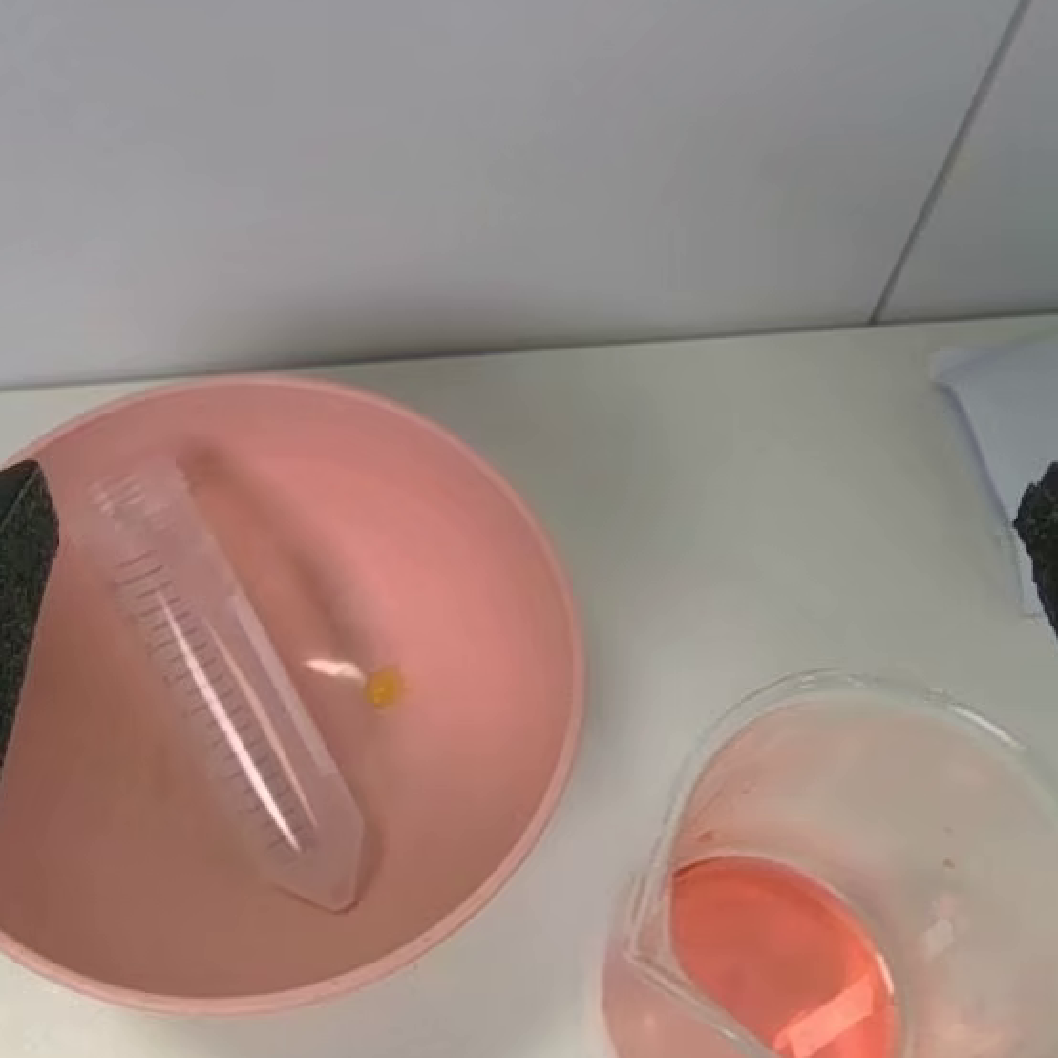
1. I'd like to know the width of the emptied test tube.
26 millimeters.
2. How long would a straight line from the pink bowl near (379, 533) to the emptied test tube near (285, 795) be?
74 millimeters.
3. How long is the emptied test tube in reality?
120 millimeters.
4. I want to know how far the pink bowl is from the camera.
326 millimeters.
